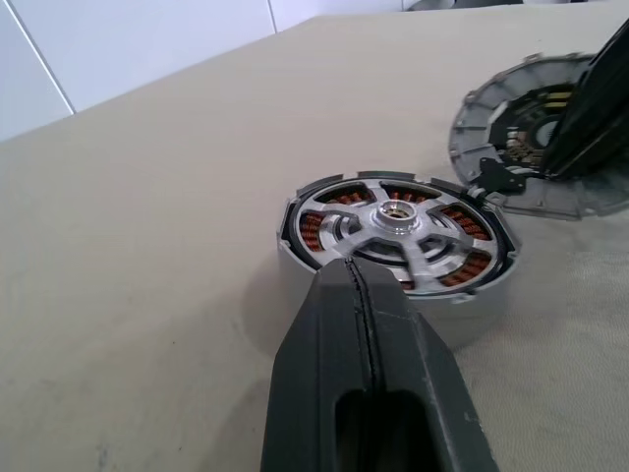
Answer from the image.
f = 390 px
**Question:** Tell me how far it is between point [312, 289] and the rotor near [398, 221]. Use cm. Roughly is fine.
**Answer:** Somewhere around 7 cm.

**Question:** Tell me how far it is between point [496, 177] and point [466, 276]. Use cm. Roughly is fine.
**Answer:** Somewhere around 6 cm.

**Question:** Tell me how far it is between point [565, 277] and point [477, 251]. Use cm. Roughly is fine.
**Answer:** Somewhere around 5 cm.

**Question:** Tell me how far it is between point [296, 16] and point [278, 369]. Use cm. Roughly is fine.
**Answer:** Somewhere around 85 cm.

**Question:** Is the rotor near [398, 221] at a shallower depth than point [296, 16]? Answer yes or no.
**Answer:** yes

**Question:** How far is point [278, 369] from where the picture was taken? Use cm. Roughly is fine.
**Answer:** Roughly 6 cm from the viewpoint.

